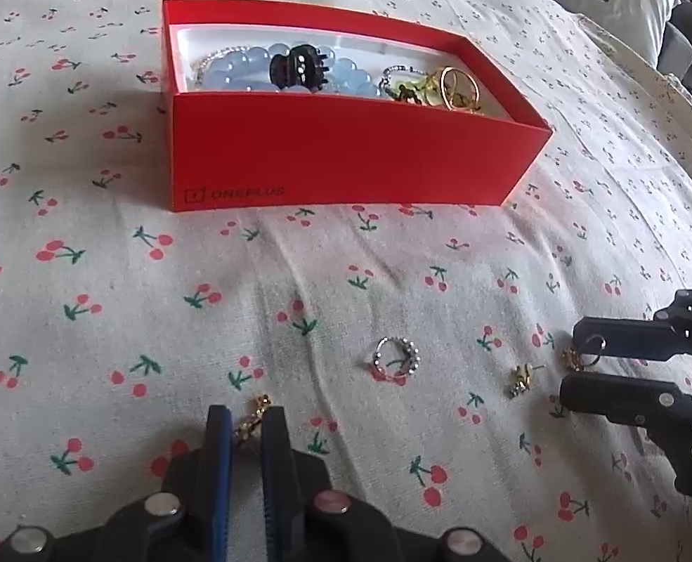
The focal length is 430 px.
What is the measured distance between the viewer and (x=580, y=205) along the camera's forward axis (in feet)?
0.837

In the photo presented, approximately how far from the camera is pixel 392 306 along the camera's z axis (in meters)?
0.162

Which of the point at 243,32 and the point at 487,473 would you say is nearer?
the point at 487,473

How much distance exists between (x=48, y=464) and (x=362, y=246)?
0.140 meters

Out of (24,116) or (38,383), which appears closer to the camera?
(38,383)

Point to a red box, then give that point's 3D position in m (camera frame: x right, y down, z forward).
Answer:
(333, 159), at (-0.004, -0.048, 0.168)

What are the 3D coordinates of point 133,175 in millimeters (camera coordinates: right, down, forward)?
(-87, -46, 162)

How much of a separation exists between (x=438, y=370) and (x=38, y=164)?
0.186 m

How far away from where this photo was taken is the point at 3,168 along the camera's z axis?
0.143m

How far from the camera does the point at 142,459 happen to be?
103mm

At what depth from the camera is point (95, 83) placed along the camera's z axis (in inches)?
7.51

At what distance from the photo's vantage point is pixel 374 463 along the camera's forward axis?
12.5cm

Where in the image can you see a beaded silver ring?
(396, 357)

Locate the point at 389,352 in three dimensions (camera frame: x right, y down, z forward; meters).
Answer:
(0.016, 0.025, 0.151)

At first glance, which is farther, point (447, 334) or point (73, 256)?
point (447, 334)

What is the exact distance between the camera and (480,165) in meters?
0.199

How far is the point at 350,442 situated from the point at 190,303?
69 millimetres

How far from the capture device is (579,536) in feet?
0.412

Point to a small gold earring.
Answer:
(252, 419)

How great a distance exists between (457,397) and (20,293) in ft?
0.518

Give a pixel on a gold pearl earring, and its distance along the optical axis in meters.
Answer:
(519, 380), 0.164 meters
